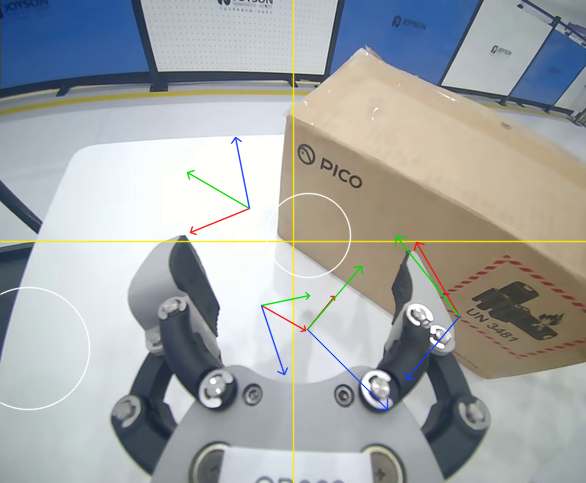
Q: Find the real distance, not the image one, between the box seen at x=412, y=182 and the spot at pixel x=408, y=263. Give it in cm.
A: 7.2 cm
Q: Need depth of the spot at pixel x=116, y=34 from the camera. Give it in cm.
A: 138.2 cm
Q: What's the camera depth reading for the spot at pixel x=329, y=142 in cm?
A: 16.9 cm
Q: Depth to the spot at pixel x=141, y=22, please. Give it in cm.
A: 138.3 cm
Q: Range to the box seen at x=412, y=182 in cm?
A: 15.1 cm
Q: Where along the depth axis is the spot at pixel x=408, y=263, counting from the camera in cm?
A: 10.7 cm
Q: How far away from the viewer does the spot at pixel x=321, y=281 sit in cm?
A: 27.3 cm
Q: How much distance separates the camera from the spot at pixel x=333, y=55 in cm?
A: 195.5 cm
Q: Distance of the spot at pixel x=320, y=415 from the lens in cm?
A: 5.5 cm
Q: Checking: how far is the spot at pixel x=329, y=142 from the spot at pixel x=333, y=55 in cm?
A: 244.8 cm
